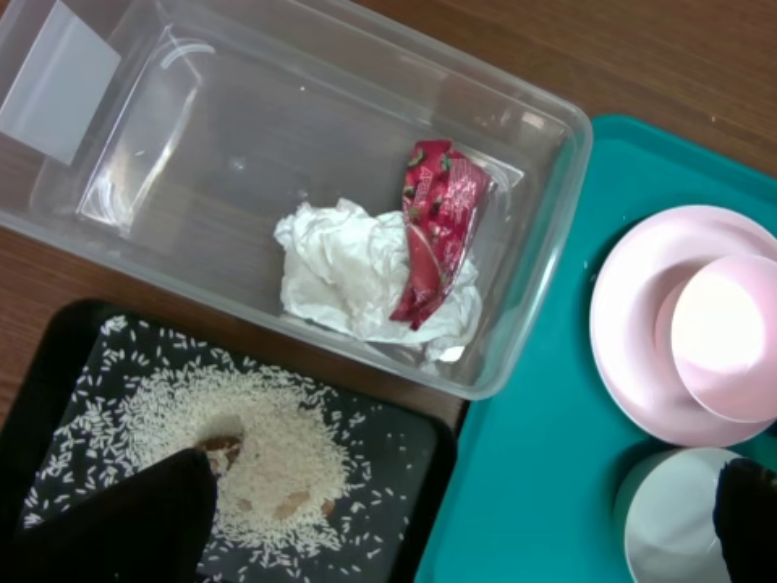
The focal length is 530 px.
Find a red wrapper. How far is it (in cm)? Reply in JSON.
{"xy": [445, 180], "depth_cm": 35.9}
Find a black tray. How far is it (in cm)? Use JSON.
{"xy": [72, 347], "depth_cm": 35.3}
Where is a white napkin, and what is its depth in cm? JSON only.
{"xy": [345, 272], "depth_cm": 33.9}
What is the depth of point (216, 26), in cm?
37.5
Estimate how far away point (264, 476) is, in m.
0.365
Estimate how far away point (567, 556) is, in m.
0.395
